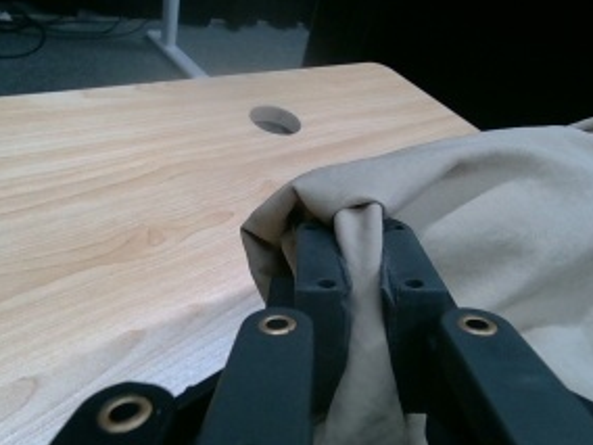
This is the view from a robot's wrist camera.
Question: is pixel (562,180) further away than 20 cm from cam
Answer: No.

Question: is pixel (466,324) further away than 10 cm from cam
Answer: No.

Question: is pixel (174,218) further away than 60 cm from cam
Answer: No.

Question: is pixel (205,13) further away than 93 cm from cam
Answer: Yes.

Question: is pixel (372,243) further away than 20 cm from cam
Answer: No.

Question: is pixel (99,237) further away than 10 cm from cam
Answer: Yes.

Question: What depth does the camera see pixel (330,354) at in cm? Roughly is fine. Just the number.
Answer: 8

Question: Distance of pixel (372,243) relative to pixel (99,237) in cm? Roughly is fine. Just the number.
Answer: 23

